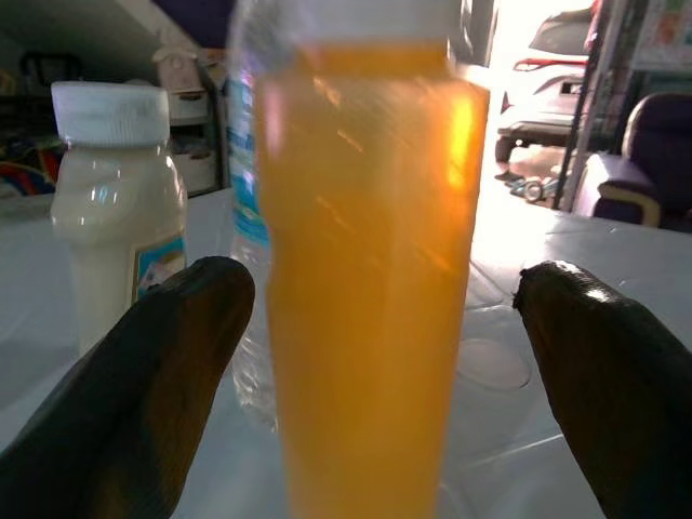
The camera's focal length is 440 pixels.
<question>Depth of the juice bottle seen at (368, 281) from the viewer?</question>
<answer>3.7 inches</answer>
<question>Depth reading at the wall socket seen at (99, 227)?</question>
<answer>I don't see any wall socket in this image.</answer>
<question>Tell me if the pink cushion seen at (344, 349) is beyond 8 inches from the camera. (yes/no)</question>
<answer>I can't spot any pink cushion.</answer>
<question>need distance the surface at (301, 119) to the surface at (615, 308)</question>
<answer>2.6 inches</answer>
